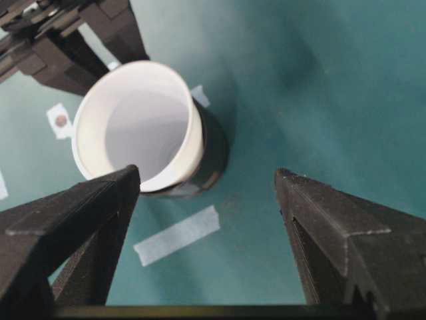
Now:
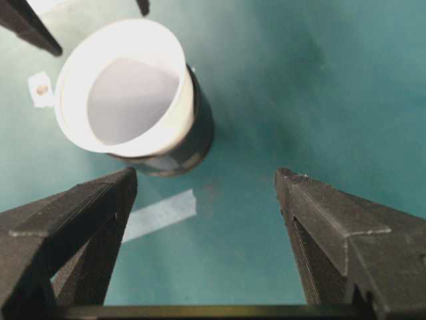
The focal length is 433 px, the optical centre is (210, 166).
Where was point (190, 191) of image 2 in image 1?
[212, 206]
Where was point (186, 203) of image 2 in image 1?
[209, 218]
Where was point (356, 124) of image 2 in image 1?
[364, 126]
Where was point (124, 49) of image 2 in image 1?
[132, 90]
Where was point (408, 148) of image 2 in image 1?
[417, 146]
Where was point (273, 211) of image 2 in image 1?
hidden
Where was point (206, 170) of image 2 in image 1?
[223, 185]
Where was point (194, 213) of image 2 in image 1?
[218, 228]
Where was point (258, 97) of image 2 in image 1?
[266, 108]
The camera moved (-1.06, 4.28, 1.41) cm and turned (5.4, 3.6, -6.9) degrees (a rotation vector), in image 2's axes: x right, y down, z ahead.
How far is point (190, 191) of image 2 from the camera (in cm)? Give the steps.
Same point in image 1: (212, 206)
Lens distortion: small
Corrected for the turn = (212, 206) rotated by (-5.4, -3.6, 6.9) degrees = (177, 246)
Parallax in y = 246 - 191 = 55 px
Pixels from centre = 246 - 166 = 80 px
Depth = (focal length × move down - pixels from centre × move ahead) / parallax = (433 × 4.28 - 80 × 1.41) / 55 = (1853.24 - 112.8) / 55 = 1740.44 / 55 = 31.6 cm
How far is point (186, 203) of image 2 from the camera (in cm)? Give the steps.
Same point in image 1: (209, 218)
Lens distortion: small
Corrected for the turn = (209, 218) rotated by (-5.4, -3.6, 6.9) degrees = (173, 258)
Parallax in y = 258 - 203 = 55 px
Pixels from centre = 258 - 166 = 92 px
Depth = (focal length × move down - pixels from centre × move ahead) / parallax = (433 × 4.28 - 92 × 1.41) / 55 = (1853.24 - 129.72) / 55 = 1723.52 / 55 = 31.3 cm
